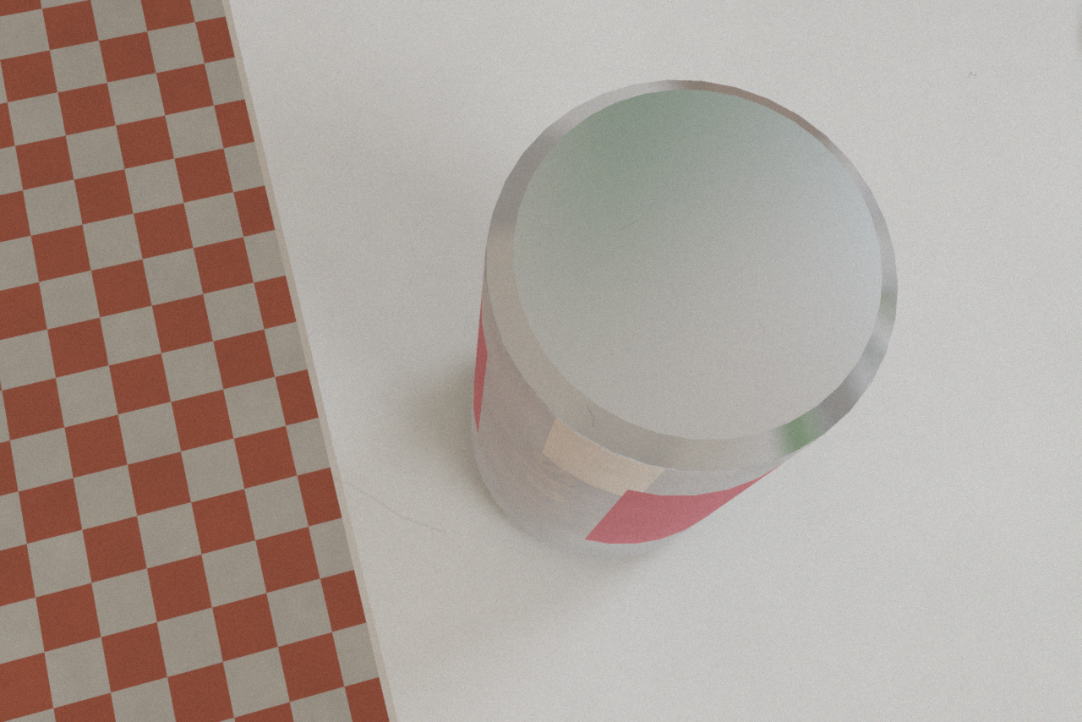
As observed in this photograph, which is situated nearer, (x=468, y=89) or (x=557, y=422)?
(x=557, y=422)

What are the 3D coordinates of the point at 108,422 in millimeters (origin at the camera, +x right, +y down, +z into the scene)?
(-422, 60, 1141)

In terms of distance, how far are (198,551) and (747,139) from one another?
3.336 feet

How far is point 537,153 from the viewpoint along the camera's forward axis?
0.19 meters

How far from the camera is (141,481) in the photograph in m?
1.13

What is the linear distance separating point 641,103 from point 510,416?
58 mm

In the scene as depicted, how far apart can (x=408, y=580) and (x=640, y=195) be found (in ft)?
0.45

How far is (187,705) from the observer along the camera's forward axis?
3.525 feet

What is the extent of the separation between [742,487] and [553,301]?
0.176 feet

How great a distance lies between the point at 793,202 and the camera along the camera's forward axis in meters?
0.18

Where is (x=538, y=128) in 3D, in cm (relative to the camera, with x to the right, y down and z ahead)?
(-0.1, -6.4, 32.0)

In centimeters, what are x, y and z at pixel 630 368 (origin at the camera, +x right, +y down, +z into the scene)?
(1.3, 0.1, 17.5)

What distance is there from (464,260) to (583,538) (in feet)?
0.29

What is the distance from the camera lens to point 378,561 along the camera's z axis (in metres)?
0.28

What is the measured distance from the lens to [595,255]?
0.18 metres

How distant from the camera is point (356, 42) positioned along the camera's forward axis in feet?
1.06

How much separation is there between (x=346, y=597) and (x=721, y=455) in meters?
0.98

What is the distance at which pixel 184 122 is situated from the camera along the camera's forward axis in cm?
123.4

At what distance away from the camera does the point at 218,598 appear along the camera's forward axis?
1.10 meters

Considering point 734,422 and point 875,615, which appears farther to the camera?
point 875,615

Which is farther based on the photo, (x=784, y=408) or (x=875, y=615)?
(x=875, y=615)

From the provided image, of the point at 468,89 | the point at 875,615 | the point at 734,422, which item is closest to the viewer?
the point at 734,422

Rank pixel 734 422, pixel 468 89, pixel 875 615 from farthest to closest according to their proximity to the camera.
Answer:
pixel 468 89, pixel 875 615, pixel 734 422
